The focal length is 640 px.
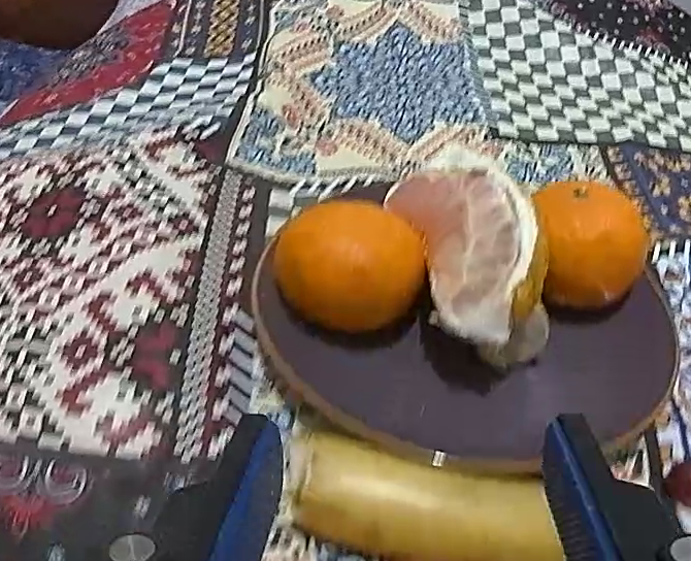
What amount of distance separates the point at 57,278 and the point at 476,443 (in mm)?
196

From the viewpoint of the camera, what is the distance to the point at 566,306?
0.293 meters

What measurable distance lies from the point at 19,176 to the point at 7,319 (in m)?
0.098

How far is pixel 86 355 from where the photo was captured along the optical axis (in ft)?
0.806

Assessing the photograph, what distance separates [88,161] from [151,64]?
20.0cm

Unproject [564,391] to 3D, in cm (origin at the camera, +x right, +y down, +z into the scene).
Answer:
(9.2, 4.8, 25.6)

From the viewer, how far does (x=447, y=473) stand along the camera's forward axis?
20.6 centimetres

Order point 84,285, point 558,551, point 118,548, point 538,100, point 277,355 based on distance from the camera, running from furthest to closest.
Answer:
1. point 538,100
2. point 84,285
3. point 277,355
4. point 558,551
5. point 118,548

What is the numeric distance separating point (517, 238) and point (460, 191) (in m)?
0.042

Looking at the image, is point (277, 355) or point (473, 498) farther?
point (277, 355)

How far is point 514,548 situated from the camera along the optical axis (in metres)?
0.191

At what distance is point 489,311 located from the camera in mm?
223

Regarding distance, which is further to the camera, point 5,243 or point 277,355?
point 5,243

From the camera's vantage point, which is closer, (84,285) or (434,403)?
(434,403)

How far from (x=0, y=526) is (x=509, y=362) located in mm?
212

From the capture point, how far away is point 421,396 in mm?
250

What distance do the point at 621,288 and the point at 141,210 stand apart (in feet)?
0.765

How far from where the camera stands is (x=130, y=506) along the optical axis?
208mm

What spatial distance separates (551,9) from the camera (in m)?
0.542

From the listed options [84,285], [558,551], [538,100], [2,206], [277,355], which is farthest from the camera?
[538,100]

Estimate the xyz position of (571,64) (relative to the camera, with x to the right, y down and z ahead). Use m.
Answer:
(0.180, -0.176, 0.470)

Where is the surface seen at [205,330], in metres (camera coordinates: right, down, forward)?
(-0.059, 0.021, 0.262)

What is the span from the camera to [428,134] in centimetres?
41.0
